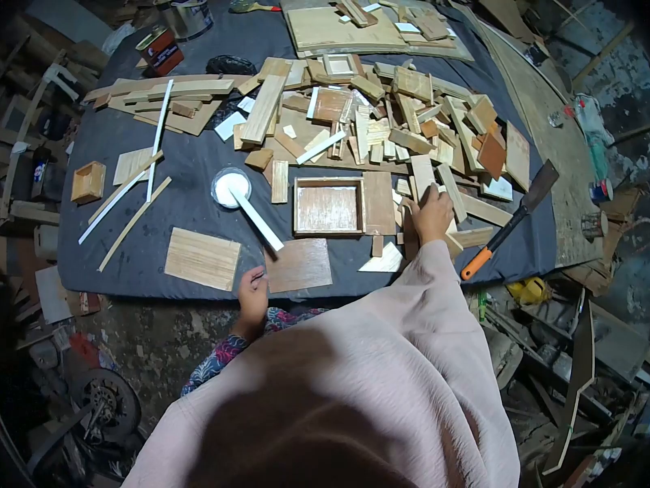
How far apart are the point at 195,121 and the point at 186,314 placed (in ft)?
3.753

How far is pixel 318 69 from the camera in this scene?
543mm

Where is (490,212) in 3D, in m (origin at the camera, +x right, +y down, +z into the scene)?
(0.477, -0.093, 0.601)

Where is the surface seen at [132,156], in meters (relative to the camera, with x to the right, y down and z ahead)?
(-0.565, -0.259, 0.536)

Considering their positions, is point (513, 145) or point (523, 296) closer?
point (513, 145)

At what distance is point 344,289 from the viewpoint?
0.579 metres

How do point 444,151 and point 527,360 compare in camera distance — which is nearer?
point 444,151

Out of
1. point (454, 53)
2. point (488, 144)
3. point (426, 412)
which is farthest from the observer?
point (454, 53)

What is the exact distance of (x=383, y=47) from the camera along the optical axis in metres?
0.598

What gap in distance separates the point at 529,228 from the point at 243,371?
824 millimetres

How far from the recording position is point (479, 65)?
63.1 cm

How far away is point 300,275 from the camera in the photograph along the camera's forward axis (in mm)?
562

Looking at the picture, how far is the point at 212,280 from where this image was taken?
537 mm

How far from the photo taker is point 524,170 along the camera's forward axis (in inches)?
22.18

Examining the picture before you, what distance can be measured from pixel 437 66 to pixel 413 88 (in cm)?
33.2

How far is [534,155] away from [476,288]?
947 millimetres

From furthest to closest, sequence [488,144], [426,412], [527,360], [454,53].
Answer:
[527,360] > [454,53] > [488,144] > [426,412]

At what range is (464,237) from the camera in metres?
0.564

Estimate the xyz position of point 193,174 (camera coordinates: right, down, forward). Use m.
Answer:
(-0.341, -0.182, 0.565)

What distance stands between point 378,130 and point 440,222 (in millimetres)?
266

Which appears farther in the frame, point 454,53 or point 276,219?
point 454,53

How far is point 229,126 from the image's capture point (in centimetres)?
56.4

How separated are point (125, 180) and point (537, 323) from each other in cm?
211.2
